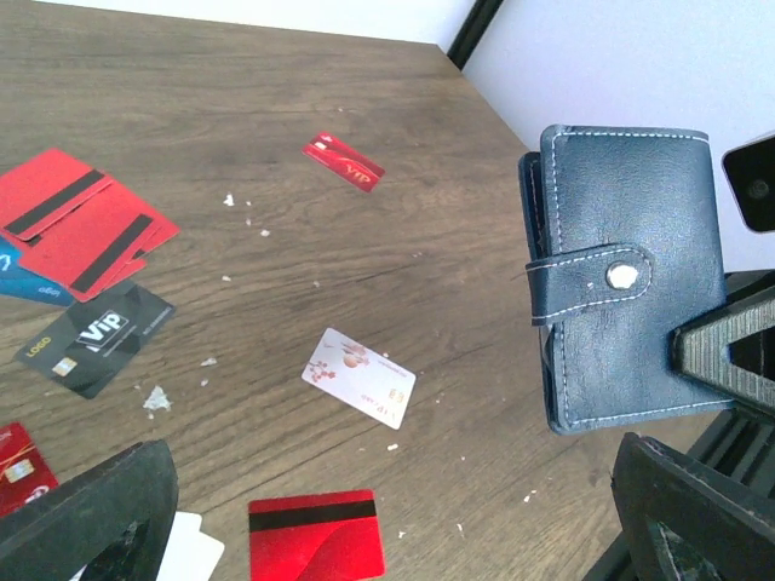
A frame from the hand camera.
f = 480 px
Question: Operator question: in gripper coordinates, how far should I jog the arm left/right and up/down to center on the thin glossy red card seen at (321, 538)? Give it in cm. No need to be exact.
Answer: 5 centimetres left, then 20 centimetres down

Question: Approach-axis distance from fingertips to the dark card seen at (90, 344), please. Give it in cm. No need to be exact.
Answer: about 19 centimetres

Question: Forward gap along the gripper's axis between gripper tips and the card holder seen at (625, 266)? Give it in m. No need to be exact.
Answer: about 0.08 metres

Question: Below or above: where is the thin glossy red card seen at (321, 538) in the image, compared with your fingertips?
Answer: below

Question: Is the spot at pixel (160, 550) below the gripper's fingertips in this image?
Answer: yes

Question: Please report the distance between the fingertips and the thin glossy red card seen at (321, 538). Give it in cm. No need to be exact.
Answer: about 24 centimetres

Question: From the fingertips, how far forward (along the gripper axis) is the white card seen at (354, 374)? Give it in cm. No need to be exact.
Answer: about 24 centimetres

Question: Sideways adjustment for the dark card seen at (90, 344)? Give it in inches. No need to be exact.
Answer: 8 inches left

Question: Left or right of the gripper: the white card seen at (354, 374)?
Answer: left

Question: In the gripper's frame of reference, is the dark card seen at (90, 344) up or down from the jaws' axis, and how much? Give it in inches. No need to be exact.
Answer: 3 inches down

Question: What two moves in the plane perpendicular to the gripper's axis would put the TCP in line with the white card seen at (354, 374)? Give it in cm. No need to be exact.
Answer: 3 centimetres left, then 15 centimetres down

